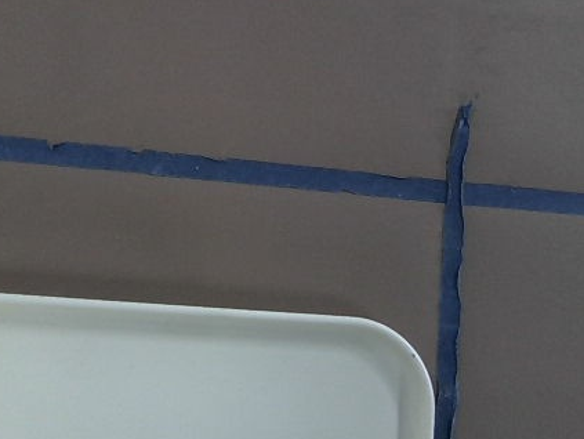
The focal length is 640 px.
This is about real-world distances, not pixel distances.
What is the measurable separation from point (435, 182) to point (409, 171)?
12 millimetres

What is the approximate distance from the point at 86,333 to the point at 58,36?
0.389 ft

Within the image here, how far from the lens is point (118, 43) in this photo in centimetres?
26.0

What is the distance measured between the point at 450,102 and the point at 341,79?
49 mm

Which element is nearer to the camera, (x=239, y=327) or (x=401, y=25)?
(x=239, y=327)

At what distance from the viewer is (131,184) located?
0.26 m

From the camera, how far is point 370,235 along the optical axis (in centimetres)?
26.8

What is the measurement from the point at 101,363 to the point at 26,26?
136mm

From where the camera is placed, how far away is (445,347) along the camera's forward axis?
268mm

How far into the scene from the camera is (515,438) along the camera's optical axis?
0.27 metres

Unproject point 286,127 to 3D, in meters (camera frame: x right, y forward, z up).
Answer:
(-0.002, 0.267, 0.038)

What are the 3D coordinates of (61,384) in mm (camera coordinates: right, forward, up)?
(-87, 243, -62)

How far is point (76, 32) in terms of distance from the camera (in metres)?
0.26

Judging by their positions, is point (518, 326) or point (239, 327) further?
point (518, 326)

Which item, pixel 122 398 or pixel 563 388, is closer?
pixel 122 398

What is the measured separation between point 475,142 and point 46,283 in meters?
0.19

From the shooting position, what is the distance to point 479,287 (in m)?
0.27

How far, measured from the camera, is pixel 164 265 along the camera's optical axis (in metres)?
0.26

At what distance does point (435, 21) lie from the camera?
280 mm

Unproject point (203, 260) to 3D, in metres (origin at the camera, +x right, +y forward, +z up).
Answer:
(-0.035, 0.257, -0.016)

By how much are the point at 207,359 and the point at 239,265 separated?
0.127 ft
